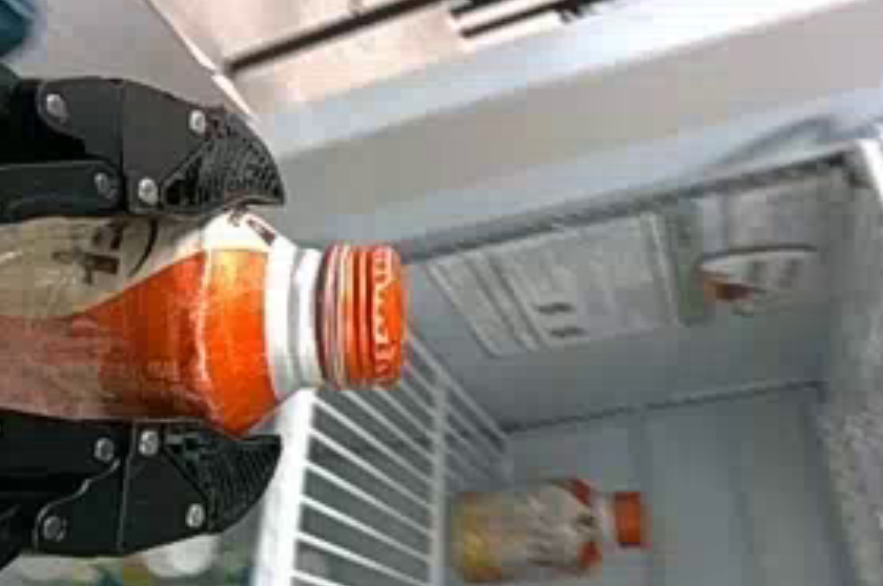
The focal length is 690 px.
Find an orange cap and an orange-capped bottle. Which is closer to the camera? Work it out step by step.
Orange cap: pixel (629, 511), depth ≈ 44.1 cm
Orange-capped bottle: pixel (127, 316), depth ≈ 13.8 cm
Comparison: 13.8 < 44.1
Answer: orange-capped bottle
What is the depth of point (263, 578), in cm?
28.9
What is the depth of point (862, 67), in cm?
29.7
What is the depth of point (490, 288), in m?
0.438
